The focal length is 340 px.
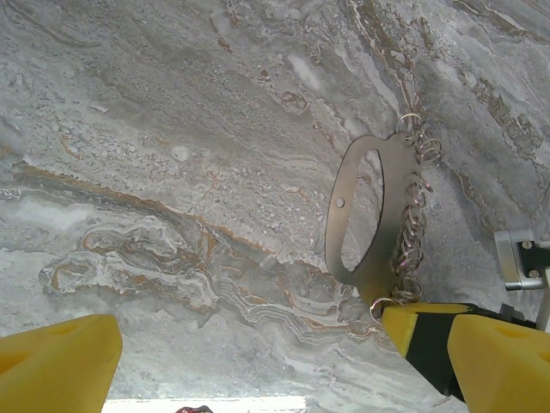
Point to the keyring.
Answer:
(391, 206)

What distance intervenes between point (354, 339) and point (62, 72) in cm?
27.8

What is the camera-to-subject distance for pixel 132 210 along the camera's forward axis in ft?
0.69

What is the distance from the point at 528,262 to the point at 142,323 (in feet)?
0.83

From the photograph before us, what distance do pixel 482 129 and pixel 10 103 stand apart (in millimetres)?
388

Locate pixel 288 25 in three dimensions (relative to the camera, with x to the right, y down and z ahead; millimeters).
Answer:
(7, -137, 253)

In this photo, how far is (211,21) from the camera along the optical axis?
22.9cm

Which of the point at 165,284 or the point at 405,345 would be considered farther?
the point at 405,345

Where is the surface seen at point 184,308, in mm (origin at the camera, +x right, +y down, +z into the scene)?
(-63, 67, 222)

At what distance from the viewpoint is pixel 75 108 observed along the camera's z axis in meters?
0.20

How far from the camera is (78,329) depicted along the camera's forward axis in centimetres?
7.9

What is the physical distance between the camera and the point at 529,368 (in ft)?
0.21

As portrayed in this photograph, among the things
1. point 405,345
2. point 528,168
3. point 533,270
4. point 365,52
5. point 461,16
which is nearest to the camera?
point 533,270

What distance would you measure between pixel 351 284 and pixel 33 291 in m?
0.22

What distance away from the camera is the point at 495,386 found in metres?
0.07

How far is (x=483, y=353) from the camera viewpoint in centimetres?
7.9

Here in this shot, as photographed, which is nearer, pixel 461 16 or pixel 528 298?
pixel 461 16

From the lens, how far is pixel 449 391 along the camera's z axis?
0.23m
